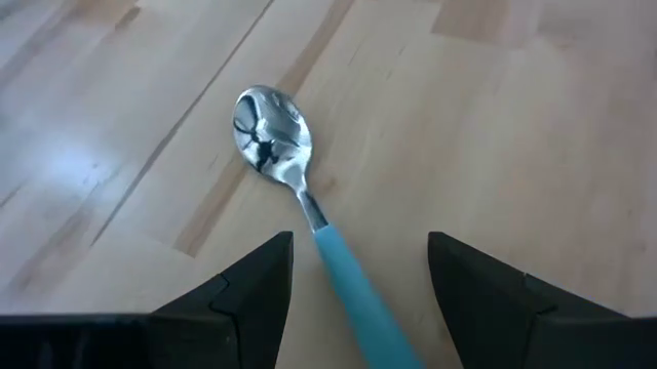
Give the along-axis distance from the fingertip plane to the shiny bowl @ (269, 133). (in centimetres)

The shiny bowl @ (269, 133) is 3.2 cm ahead.

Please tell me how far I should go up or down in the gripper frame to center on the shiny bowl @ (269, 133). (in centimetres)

Go 3.1 cm up.

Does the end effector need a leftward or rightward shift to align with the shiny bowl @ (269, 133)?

Going by the photo, left.

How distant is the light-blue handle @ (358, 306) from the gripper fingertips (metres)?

That's about 0.019 m.

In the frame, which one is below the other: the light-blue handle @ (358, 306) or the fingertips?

In the frame, the light-blue handle @ (358, 306) is below the fingertips.

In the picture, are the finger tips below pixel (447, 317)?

No.

